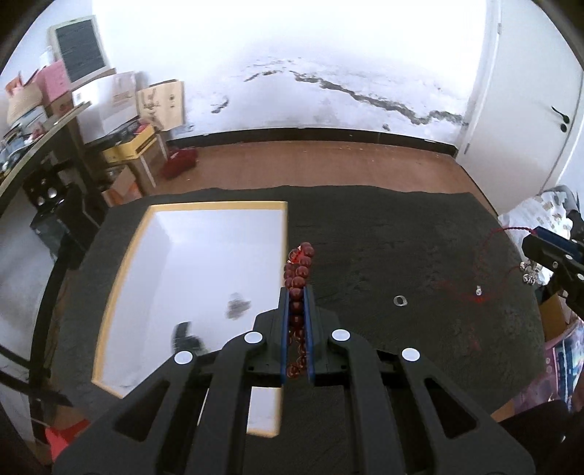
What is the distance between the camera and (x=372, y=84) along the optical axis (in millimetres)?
1219

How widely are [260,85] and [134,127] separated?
0.85 metres

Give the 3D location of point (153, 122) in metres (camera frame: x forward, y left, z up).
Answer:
(1.121, 0.911, 0.743)

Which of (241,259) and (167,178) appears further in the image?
(167,178)

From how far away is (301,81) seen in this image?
1.22 metres

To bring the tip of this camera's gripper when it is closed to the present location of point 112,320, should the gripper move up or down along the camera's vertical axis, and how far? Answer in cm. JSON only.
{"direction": "down", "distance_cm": 8.4}

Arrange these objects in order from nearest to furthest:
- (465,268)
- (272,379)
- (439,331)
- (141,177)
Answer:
1. (272,379)
2. (439,331)
3. (465,268)
4. (141,177)

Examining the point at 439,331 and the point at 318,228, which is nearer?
the point at 439,331

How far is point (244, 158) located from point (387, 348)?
1.42m

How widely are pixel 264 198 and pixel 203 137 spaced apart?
1336mm

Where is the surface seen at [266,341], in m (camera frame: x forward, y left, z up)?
(0.077, 0.010, -0.039)

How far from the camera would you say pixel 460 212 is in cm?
49.1

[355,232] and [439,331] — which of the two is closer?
[439,331]

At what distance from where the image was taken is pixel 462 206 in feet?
1.66

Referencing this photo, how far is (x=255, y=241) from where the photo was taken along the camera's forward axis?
41.0 cm

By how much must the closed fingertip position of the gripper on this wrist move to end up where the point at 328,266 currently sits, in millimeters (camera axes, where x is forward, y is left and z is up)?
(263, -64, -18)

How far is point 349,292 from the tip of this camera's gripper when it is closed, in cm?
25.7

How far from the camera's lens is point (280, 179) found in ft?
4.20

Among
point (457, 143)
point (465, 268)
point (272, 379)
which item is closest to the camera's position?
point (272, 379)

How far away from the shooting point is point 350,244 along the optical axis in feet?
1.39

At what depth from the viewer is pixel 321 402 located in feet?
0.82

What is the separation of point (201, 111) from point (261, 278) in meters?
1.49

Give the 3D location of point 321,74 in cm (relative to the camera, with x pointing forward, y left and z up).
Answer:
(118.3, -18.8, 106.4)

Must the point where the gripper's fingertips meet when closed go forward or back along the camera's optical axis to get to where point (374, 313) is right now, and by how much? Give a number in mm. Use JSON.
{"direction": "forward", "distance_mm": 205}

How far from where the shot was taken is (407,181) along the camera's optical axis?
1.31 meters

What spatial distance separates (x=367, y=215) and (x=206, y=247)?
34.5 centimetres

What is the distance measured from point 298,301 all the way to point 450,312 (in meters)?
0.38
